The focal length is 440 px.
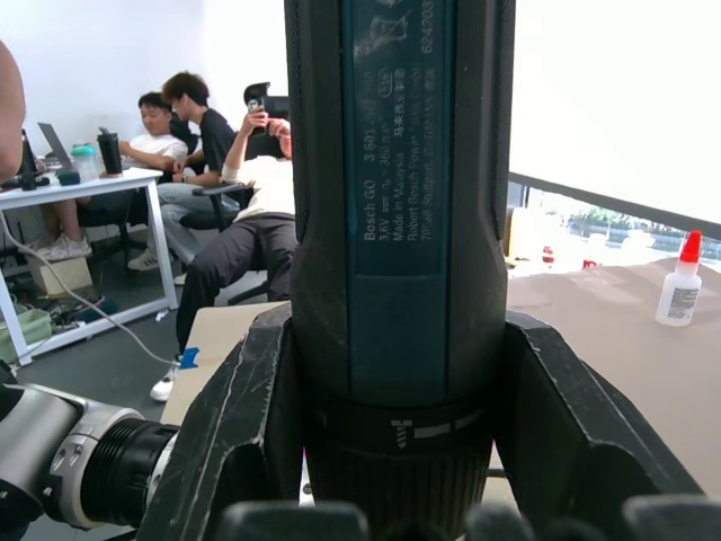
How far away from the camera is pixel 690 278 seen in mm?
529

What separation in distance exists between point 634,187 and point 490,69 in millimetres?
1080

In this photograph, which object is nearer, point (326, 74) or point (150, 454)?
point (326, 74)

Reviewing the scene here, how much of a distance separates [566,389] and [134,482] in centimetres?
24.1

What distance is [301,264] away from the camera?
71mm

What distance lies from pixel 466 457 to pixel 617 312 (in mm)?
598

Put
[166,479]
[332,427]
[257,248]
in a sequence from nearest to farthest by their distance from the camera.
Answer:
[166,479], [332,427], [257,248]

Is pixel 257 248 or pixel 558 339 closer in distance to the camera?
pixel 558 339

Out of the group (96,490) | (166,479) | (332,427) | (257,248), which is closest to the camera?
(166,479)

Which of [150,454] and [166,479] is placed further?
[150,454]

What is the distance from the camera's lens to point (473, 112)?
61mm

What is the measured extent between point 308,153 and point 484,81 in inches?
1.06

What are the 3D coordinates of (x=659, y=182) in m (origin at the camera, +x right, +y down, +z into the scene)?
(0.616, -0.173, 0.909)

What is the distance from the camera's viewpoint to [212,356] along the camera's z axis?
1.631 feet

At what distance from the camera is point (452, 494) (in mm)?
79

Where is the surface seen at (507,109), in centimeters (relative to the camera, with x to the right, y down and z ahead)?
(2.1, -2.3, 6.5)

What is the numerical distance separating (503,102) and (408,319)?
0.114 ft

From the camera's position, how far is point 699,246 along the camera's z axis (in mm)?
520

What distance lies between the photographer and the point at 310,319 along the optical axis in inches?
2.80

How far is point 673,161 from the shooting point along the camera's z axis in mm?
884

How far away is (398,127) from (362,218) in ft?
0.04

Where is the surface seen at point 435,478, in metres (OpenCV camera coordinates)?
(0.013, 0.037, 0.076)

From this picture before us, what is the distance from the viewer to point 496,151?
0.07m
